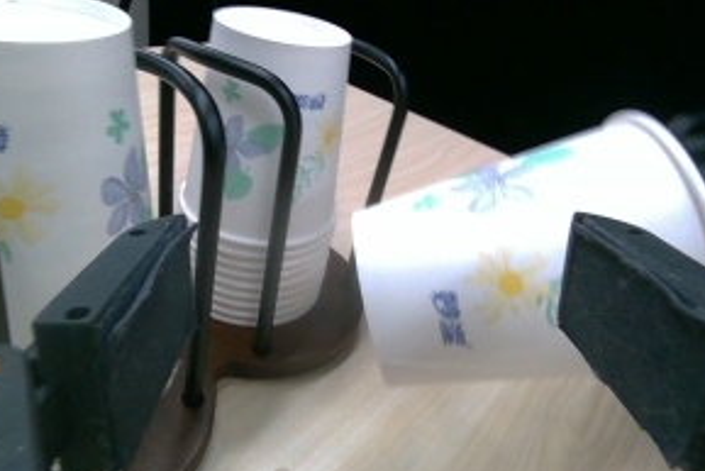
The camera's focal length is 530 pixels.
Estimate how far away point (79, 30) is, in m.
0.120
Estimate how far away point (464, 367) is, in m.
0.133
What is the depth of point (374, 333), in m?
0.134
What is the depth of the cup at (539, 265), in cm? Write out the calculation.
True span ~ 5.6 cm
Edge pixels: (500, 163), (581, 372)
Apparent span = sqrt((581 - 500)**2 + (372 - 163)**2) = 224 px
Distance from the camera = focal length * true span / apparent span = 530 * 5.6 / 224 = 13.2 cm
